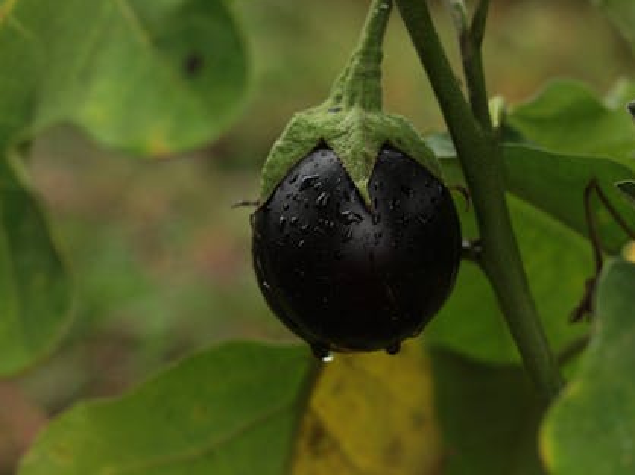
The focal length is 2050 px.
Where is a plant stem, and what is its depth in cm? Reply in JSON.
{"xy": [366, 59], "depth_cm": 72.0}
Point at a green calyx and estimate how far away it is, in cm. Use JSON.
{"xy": [351, 117], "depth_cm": 69.8}
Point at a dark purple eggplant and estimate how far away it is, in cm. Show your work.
Pixel: (356, 252)
Opposite edges: (257, 276), (459, 228)
Apparent span = sqrt((459 - 257)^2 + (276 - 228)^2) = 208 px
Actual span ≈ 6.8 cm
Distance from the camera = focal length * actual span / apparent span = 2050 * 6.8 / 208 = 67.0 cm
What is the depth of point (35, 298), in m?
0.869
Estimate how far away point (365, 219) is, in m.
0.665
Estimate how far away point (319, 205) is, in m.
0.670
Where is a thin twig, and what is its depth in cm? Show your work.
Pixel: (593, 225)
Opposite edges: (588, 182), (597, 273)
Apparent span = sqrt((597 - 588)^2 + (273 - 182)^2) = 91 px
Actual span ≈ 3.3 cm
Distance from the camera = focal length * actual span / apparent span = 2050 * 3.3 / 91 = 74.3 cm
